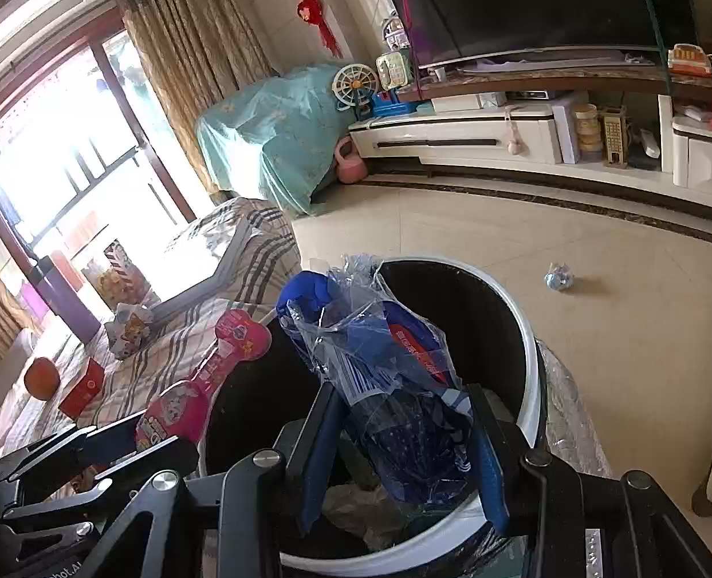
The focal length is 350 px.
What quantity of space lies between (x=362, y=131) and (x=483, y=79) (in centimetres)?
79.2

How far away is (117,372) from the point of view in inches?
14.68

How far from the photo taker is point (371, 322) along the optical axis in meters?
0.119

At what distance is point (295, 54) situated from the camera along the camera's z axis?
219.0 cm

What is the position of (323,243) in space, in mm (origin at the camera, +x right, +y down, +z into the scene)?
(-144, -201, 1558)

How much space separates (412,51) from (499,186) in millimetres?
729

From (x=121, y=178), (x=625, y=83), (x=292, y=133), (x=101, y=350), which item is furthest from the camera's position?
(x=121, y=178)

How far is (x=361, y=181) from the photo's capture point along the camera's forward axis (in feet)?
6.360

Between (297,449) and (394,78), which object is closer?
(297,449)

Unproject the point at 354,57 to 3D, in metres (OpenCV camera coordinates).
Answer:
(-0.047, -1.354, 1.746)

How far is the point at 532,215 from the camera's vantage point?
107.1 cm

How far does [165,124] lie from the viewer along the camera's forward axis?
215.5cm

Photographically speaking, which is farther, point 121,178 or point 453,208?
point 121,178

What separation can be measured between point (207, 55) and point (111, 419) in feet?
8.975

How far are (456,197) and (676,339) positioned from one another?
1.018 meters

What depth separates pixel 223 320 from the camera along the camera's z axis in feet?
0.587

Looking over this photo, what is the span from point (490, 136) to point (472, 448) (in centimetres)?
133.2

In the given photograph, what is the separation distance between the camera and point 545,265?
0.877 m

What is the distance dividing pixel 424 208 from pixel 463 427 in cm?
139.0

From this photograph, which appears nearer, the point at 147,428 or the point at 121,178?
the point at 147,428

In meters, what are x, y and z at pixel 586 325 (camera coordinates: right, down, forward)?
(0.522, 0.082, 0.676)

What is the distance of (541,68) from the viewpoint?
3.004ft

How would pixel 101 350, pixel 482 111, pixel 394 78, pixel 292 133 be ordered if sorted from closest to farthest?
1. pixel 101 350
2. pixel 482 111
3. pixel 394 78
4. pixel 292 133
